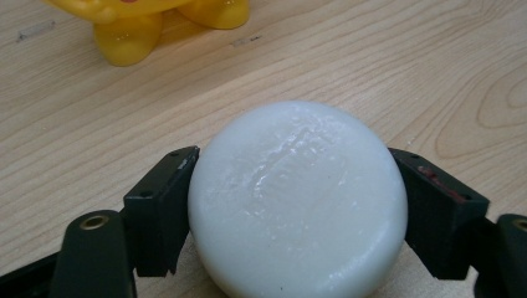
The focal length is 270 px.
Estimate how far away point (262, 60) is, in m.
0.148
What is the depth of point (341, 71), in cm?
14.4
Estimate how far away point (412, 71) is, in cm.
14.4
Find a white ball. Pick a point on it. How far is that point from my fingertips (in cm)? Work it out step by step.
Where the fingertips would meet: at (286, 167), depth ≈ 11.4 cm
White ball: at (297, 195), depth ≈ 7.2 cm
Forward = object depth − fingertip depth = 7.2 − 11.4 = -4.2 cm
Right of the fingertips ≈ -0.1 cm
Down from the fingertips ≈ 0.5 cm
Straight-line distance = √(forward² + right² + down²) = √((-4.2)² + (-0.1)² + 0.5²) = 4.2 cm
